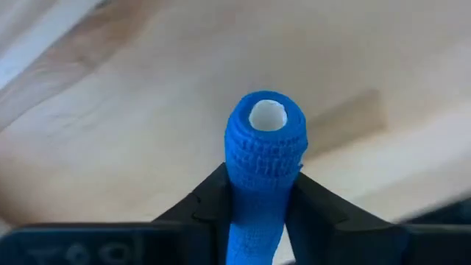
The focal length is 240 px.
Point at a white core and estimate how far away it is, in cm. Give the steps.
Location: (267, 115)
Endpoints: (249, 115), (286, 115)
Apparent span = 286 - 249 = 37 px
True span: about 1.3 cm
Depth = focal length * true span / apparent span = 240 * 1.3 / 37 = 8.4 cm
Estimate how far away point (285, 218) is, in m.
0.093
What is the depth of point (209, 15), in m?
0.089
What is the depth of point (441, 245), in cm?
3.6
